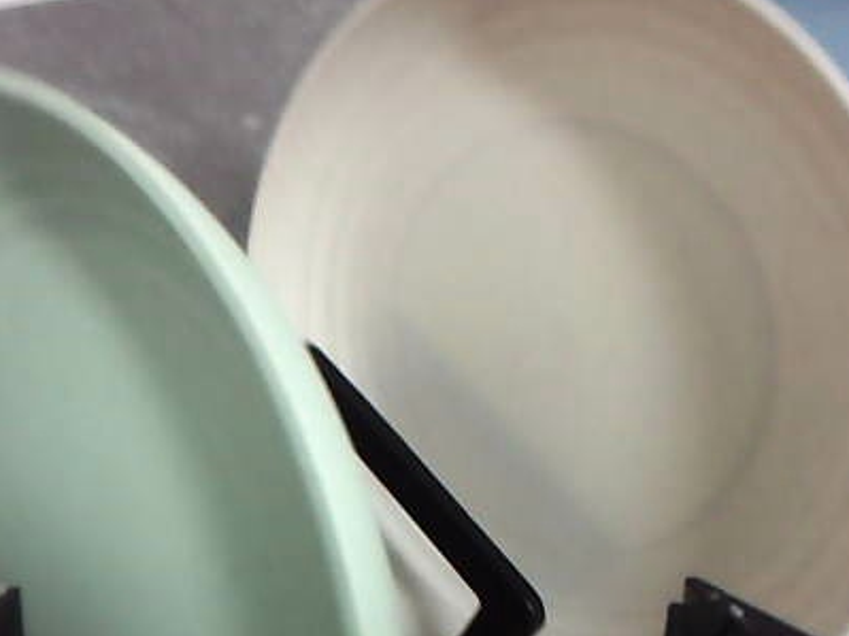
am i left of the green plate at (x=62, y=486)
No
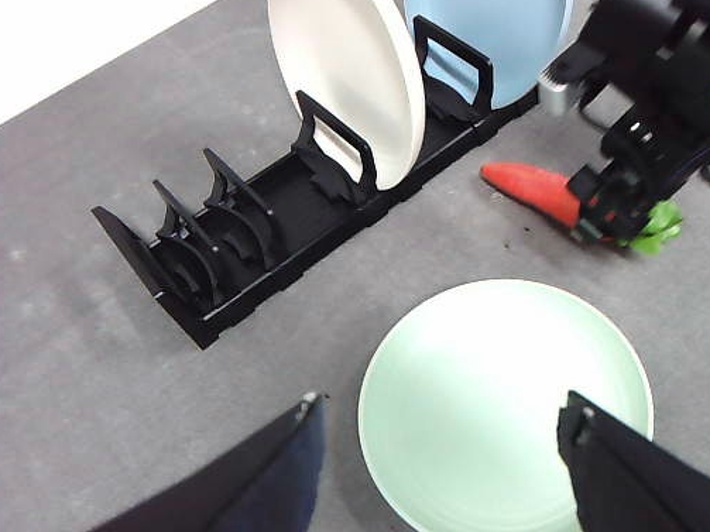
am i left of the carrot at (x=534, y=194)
Yes
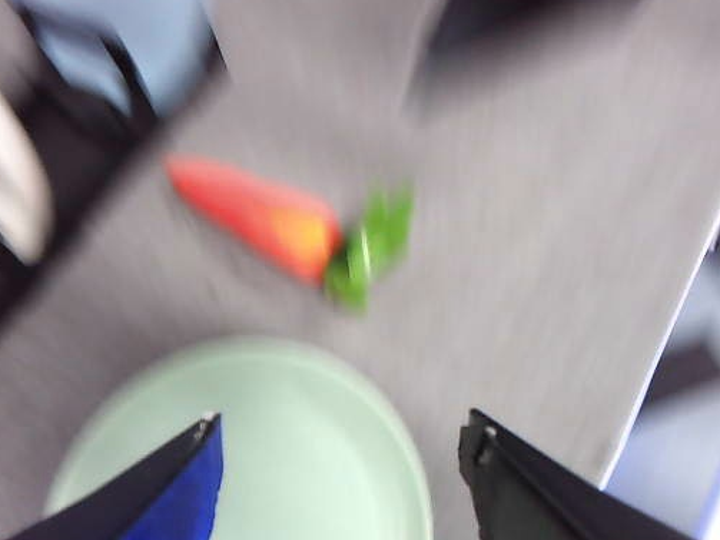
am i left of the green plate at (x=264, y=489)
No
